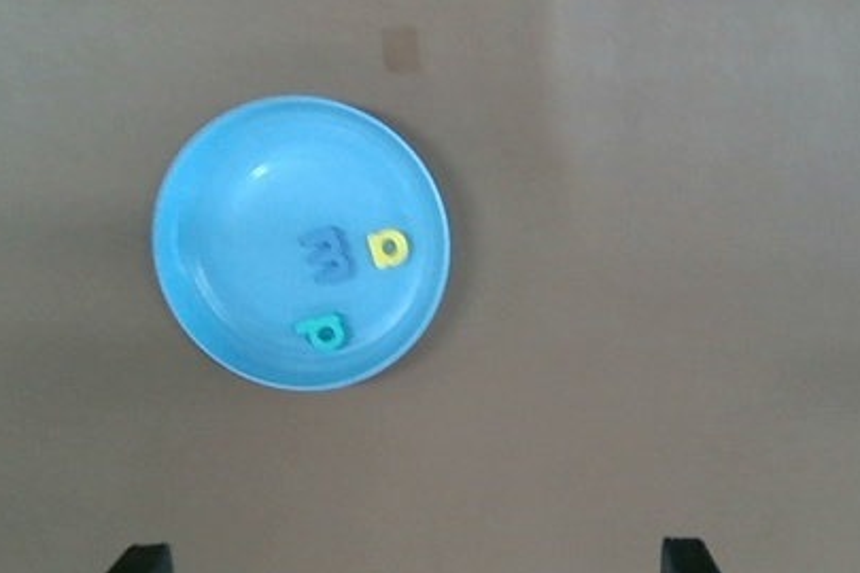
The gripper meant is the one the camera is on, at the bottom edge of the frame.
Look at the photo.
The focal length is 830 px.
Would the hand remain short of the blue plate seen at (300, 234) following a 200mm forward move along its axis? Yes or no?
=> Yes
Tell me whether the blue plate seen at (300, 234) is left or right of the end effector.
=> left
